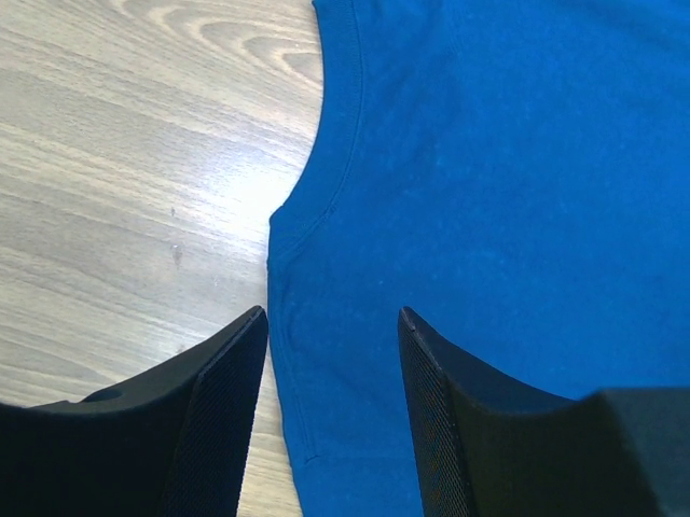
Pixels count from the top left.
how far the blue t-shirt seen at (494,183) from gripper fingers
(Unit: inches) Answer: It's 6.1 inches.
